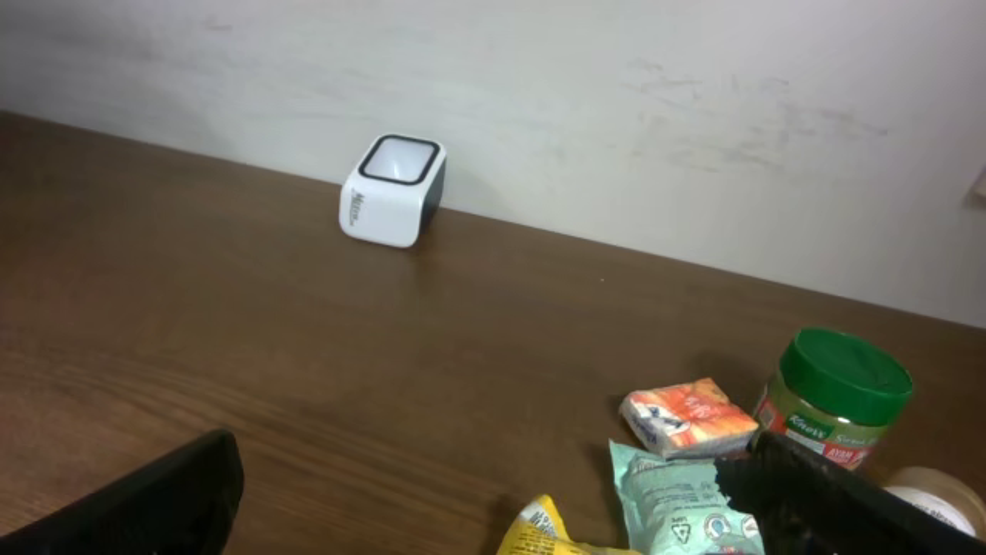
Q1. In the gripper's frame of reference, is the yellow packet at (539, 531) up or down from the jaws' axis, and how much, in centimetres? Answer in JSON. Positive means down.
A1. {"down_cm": 13.3}

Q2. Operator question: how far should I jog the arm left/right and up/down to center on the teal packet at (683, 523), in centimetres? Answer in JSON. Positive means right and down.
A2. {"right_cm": 9.6, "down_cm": 14.2}

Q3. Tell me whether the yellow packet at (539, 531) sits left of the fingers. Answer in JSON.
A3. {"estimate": false}

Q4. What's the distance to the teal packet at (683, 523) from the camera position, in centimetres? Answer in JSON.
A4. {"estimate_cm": 24.5}

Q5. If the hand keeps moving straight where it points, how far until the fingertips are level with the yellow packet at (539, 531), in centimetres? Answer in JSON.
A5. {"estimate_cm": 9.0}

